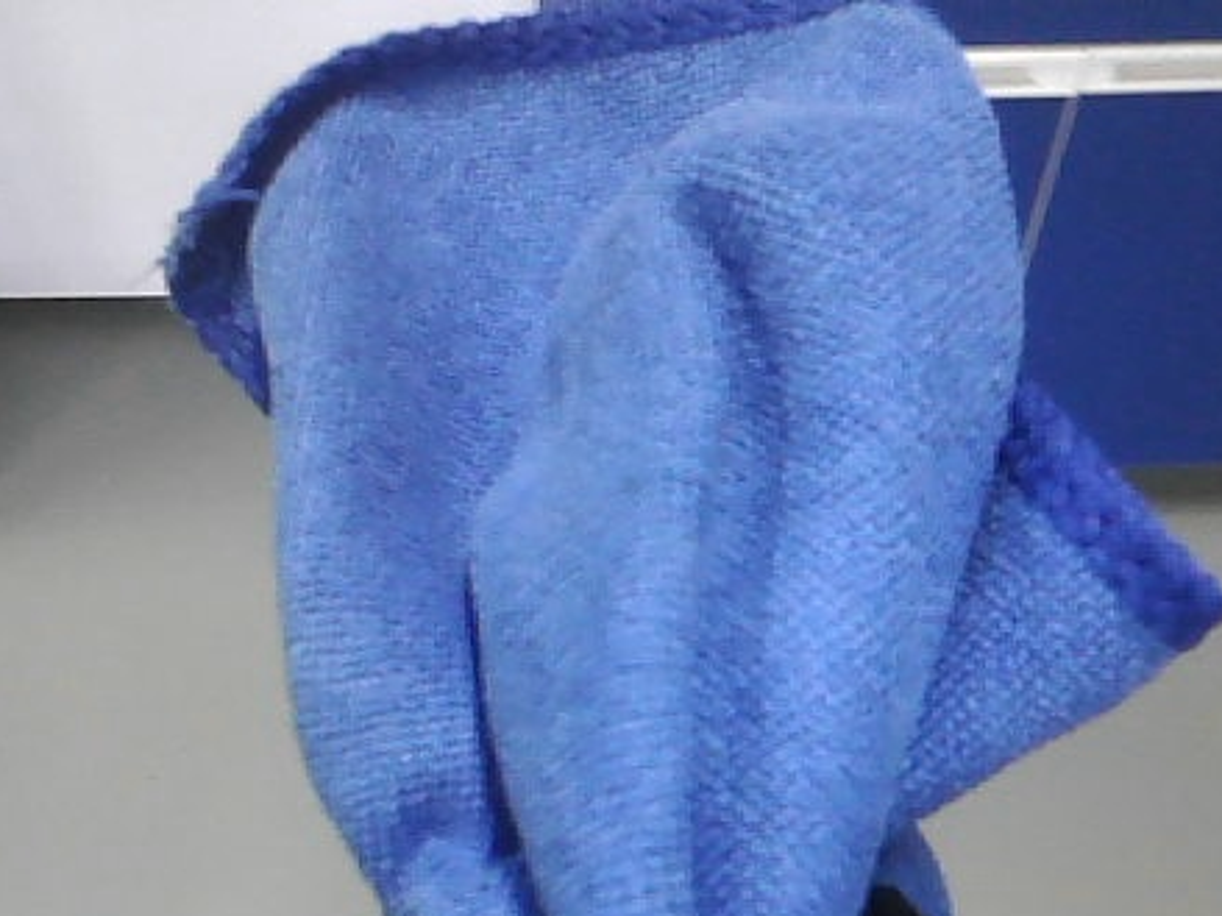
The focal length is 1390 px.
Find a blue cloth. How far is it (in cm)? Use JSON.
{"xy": [694, 544], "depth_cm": 11.0}
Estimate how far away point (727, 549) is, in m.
0.11
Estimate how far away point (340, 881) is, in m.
1.19
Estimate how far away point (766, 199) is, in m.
0.12
